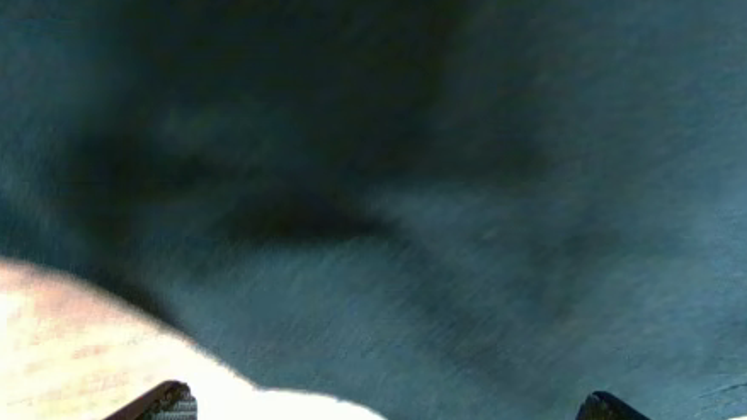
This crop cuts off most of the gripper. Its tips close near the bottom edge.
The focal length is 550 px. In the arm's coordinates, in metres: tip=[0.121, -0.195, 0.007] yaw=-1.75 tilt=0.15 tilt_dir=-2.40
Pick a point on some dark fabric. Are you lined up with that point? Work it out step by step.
Dark fabric: at (492, 158)
Going straight down, the gripper lands at: (377, 353)
Error right in the picture: about 0.019 m
Error up in the picture: about 0.040 m
Picture right, in the arm's axes = (cos(yaw), sin(yaw)) = (cos(-1.75), sin(-1.75)) = (-0.178, -0.984)
Picture up, in the arm's axes = (-sin(yaw), cos(yaw)) = (0.984, -0.178)
Move = error right * picture right + error up * picture up = 0.019 * (-0.178, -0.984) + 0.040 * (0.984, -0.178) = (0.036, -0.026) m
Goal = tip + move = (0.121, -0.195) + (0.036, -0.026) = (0.157, -0.221) m
Distance to move = sqrt(0.036^2 + (-0.026)^2) = 0.044 m
Lined up (within 0.02 m)? 0.044 >= 0.02, so no
